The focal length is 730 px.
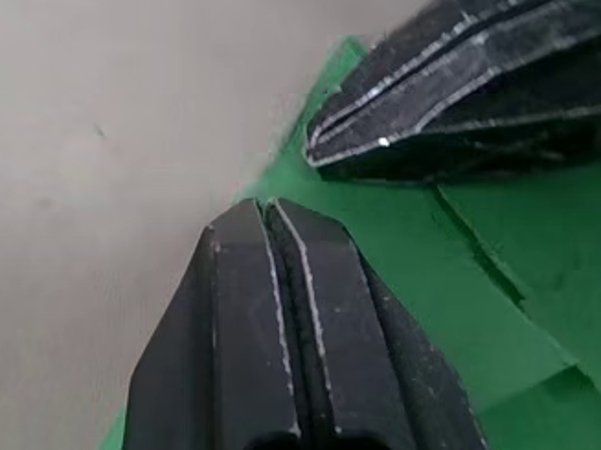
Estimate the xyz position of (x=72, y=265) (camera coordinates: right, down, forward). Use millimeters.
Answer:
(-36, 6, 112)

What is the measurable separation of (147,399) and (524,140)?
0.065 m

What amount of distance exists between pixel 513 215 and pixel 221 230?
0.054 metres

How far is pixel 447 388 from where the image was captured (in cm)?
6.8

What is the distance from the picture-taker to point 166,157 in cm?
12.4

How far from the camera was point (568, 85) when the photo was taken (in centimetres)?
9.7

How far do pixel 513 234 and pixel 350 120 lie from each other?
0.097 ft

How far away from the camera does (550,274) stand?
11.0cm

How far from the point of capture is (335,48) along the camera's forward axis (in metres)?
0.143

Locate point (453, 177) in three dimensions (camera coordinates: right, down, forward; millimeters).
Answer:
(23, -7, 112)

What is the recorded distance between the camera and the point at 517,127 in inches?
3.92

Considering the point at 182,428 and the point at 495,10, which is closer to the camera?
the point at 182,428

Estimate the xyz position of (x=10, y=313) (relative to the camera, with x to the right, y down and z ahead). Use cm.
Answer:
(-4.4, 1.4, 10.7)

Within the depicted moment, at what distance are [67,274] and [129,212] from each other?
0.58 inches

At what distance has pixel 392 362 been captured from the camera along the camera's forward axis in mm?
68

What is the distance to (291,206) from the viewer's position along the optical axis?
90mm

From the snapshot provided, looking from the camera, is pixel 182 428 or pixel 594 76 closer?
pixel 182 428

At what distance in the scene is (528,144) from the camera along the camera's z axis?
10.4 centimetres

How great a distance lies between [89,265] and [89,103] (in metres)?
0.032
